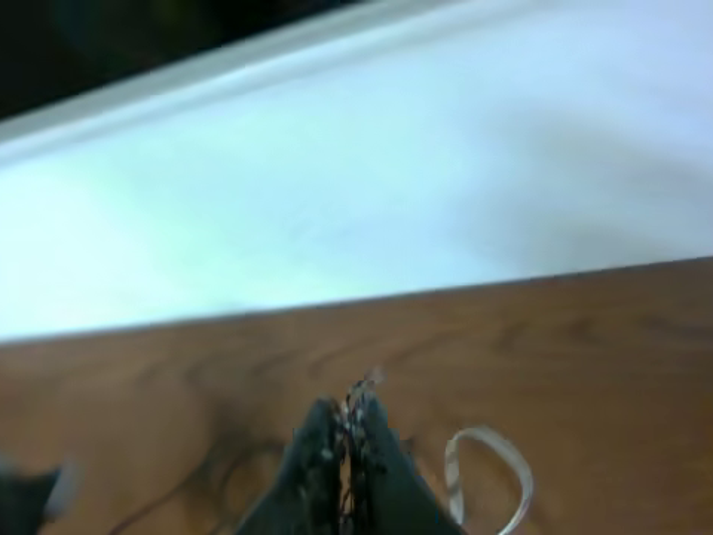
<question>Tell me the distance from the viewpoint to pixel (623, 363). A rough figure will do.</question>
<answer>22 inches, roughly.</answer>
<question>Tell me the distance from the viewpoint to pixel (15, 274). A rough figure will do.</question>
<answer>27 inches, roughly.</answer>
<question>Tell me the distance from the viewpoint to pixel (504, 329). A rough figure will do.</question>
<answer>24 inches, roughly.</answer>
<question>Tell me the distance from the viewpoint to pixel (421, 211). A rough figure will do.</question>
<answer>21 inches, roughly.</answer>
<question>Tell me the distance from the viewpoint to pixel (288, 413). A rough figure will do.</question>
<answer>25 inches, roughly.</answer>
<question>Tell me the distance from the viewpoint to pixel (207, 220). A rough figure will do.</question>
<answer>23 inches, roughly.</answer>
